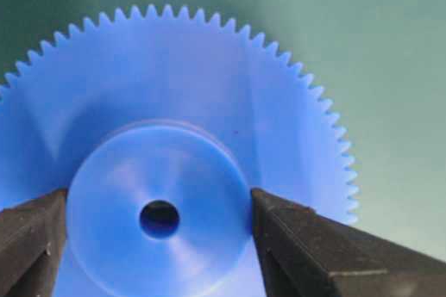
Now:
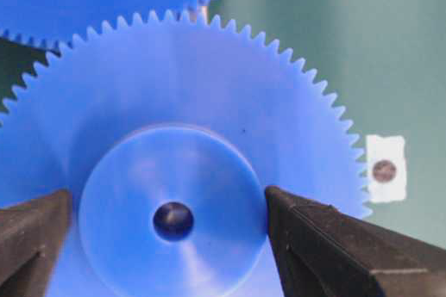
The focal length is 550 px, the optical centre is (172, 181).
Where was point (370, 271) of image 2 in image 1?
on the gripper
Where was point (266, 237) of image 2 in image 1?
moved
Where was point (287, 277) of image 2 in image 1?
on the gripper
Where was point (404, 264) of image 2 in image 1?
on the gripper
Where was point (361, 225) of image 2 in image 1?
on the gripper
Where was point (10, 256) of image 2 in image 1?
on the gripper
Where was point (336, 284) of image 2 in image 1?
on the gripper
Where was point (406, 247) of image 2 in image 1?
on the gripper
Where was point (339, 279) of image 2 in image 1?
on the gripper
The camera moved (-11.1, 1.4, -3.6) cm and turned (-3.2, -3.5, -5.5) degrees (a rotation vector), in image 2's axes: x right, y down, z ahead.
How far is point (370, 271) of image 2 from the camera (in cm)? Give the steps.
In image 1: it moves with the camera, so can't triangulate
Estimated depth ≈ 9.9 cm
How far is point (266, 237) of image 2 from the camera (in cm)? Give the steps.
In image 1: it moved, so can't triangulate
Estimated depth ≈ 15.9 cm
